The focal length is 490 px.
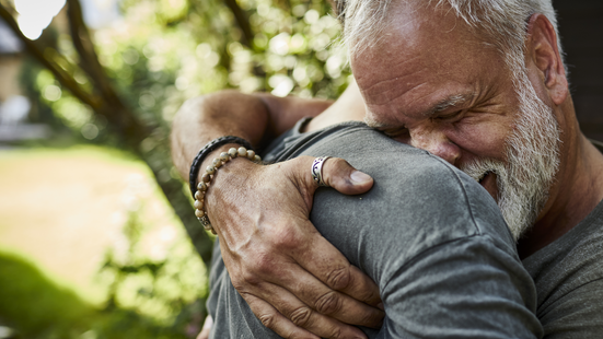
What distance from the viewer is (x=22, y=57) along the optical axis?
5469 millimetres

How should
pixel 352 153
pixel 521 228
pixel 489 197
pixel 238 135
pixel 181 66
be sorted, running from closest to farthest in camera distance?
pixel 489 197
pixel 352 153
pixel 521 228
pixel 238 135
pixel 181 66

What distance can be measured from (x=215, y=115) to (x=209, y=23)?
2.47 m

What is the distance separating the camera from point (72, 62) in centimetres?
402

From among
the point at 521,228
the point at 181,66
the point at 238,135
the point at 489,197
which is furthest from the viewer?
the point at 181,66

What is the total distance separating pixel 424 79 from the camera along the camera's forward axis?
123 cm

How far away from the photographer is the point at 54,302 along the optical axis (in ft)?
17.9

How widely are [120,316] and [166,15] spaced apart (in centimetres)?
271

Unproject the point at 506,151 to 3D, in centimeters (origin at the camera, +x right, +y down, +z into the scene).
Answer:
(55, -5, 128)

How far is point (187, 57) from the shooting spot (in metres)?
4.23

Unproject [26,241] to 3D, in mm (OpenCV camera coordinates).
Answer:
(-3454, 912, 6524)

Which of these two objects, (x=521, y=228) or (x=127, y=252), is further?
(x=127, y=252)

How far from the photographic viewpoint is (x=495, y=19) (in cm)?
125

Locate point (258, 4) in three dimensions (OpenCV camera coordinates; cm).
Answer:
(-33, -130, 395)

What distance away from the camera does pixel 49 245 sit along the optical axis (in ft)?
21.4

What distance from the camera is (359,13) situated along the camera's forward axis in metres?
1.28

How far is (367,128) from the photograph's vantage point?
4.08 feet

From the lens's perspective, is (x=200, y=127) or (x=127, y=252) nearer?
(x=200, y=127)

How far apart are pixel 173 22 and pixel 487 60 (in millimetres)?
3846

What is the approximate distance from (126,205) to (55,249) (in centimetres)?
234

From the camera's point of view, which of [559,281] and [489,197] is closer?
[489,197]

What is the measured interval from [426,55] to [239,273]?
69 centimetres

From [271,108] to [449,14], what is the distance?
108 centimetres
